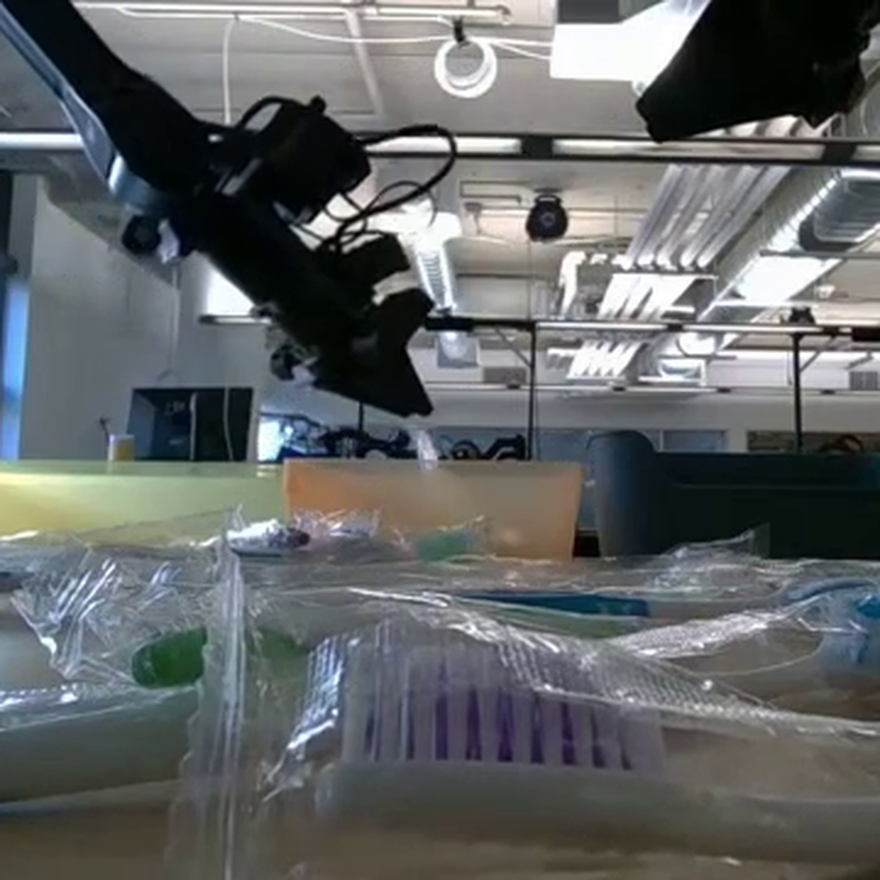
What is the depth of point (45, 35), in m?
0.479
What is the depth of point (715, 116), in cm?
40.6
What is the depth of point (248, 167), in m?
0.554
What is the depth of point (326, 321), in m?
0.560
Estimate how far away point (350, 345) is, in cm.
53.4
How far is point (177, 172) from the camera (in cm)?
50.1
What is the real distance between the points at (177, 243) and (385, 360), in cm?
15.1
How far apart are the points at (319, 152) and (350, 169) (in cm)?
3.1
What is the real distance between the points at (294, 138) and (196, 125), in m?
0.071
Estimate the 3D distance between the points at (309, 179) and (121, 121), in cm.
11.9
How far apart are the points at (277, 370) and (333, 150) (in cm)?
17.8
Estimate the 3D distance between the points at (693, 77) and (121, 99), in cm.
34.4
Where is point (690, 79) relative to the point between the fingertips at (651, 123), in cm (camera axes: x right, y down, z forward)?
1.2, -0.8, -3.1
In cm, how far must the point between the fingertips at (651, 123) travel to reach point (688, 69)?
3.5
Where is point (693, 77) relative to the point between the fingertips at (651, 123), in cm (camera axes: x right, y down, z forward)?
1.3, -0.9, -3.2
